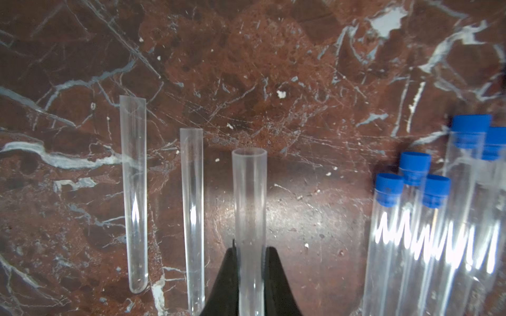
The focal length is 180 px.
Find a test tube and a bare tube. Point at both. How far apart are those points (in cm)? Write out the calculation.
Test tube: pixel (132, 105), depth ≈ 12.4 cm
Bare tube: pixel (192, 156), depth ≈ 13.3 cm
Difference in the image plane ≈ 5.1 cm
Depth difference = 13.3 - 12.4 = 0.9 cm
Straight-line distance = √(difference in the image plane² + depth difference²) = √(5.1² + 0.9²) = 5.2 cm
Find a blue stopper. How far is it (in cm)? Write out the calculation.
Position in the image: (438, 183)
Edges: (433, 208), (439, 176)
Span in the image = √((439 - 433)² + (208 - 176)²) = 33 px
Actual span ≈ 2.1 cm
Distance from the camera = focal length · actual span / span in the image = 180 · 2.1 / 33 = 11.5 cm
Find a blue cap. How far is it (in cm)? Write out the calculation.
Position in the image: (389, 183)
Edges: (386, 206), (390, 174)
Span in the image = √((390 - 386)² + (206 - 174)²) = 32 px
Actual span ≈ 2.2 cm
Distance from the camera = focal length · actual span / span in the image = 180 · 2.2 / 32 = 12.4 cm
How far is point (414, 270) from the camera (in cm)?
14.4
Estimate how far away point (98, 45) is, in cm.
12.2
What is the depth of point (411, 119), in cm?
12.4
